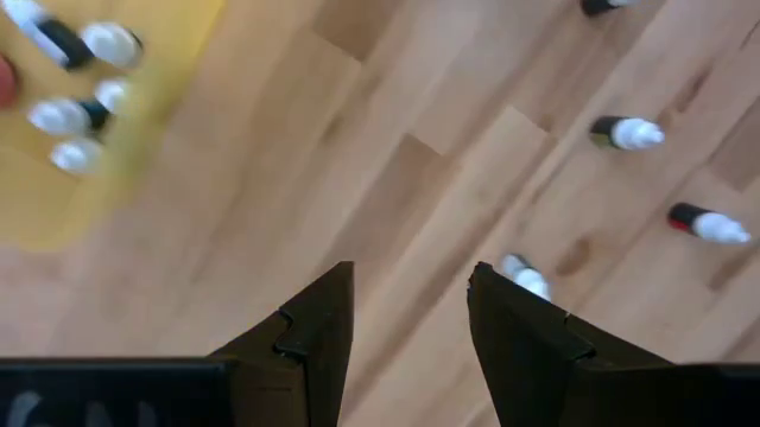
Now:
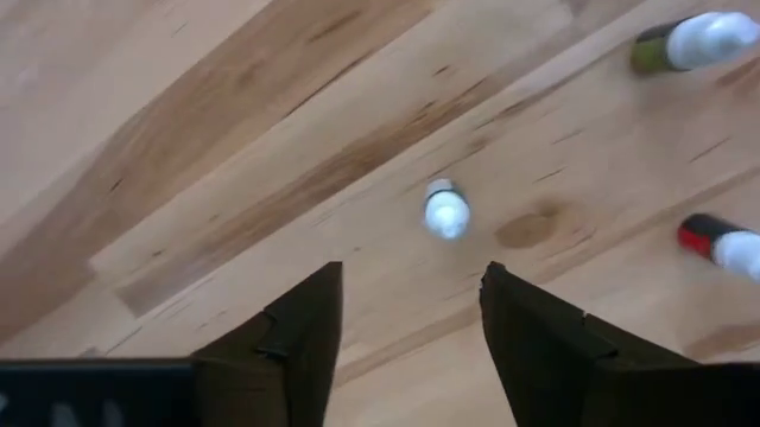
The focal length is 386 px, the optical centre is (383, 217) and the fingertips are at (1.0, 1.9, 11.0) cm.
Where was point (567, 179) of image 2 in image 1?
[585, 222]
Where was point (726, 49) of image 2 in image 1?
[650, 142]
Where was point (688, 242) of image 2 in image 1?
[676, 226]
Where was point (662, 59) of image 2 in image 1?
[611, 143]
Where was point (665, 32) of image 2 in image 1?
[608, 128]
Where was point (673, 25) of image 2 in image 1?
[611, 121]
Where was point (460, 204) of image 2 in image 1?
[526, 267]
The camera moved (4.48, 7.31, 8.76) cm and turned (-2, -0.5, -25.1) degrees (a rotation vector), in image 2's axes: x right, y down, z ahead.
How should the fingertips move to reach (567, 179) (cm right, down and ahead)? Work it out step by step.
Match in image 1: (585, 222)
Lens distortion: small
Without the rotation = (585, 222) rotated by (2, 0.5, 25.1) degrees = (570, 295)
Disparity in y = 295 - 179 = 116 px
Pixels from centre = 295 - 217 = 78 px
Depth = (focal length * move down - pixels from centre * move ahead) / disparity = (386 * 7.31 - 78 * 8.76) / 116 = (2821.66 - 683.28) / 116 = 2138.38 / 116 = 18.4 cm
Right of the camera = (x - centre x) * depth / focal length = (567 - 383) * 18.4 / 386 = 8.8 cm
Down from the camera = (y - centre y) * depth / focal length = (179 - 217) * 18.4 / 386 = -1.8 cm
Offset = (right, down, depth) - fingertips = (8.8, -1.8, 18.4) - (1.0, 1.9, 11.0) = (7.8, -3.7, 7.4) cm
Would the fingertips close on that exact spot? no
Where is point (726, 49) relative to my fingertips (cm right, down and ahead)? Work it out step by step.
Match in image 1: (650, 142)
Lens distortion: small
Without the rotation = (650, 142) rotated by (2, 0.5, 25.1) degrees = (665, 250)
Disparity in y = 250 - 49 = 201 px
Pixels from centre = 250 - 217 = 33 px
Depth = (focal length * move down - pixels from centre * move ahead) / disparity = (386 * 7.31 - 33 * 8.76) / 201 = (2821.66 - 289.08) / 201 = 2532.58 / 201 = 12.6 cm
Right of the camera ≈ 11.3 cm
Down from the camera ≈ -5.6 cm
Offset = (right, down, depth) - fingertips = (11.3, -5.6, 12.6) - (1.0, 1.9, 11.0) = (10.3, -7.5, 1.6) cm
Would the fingertips close on that exact spot? no
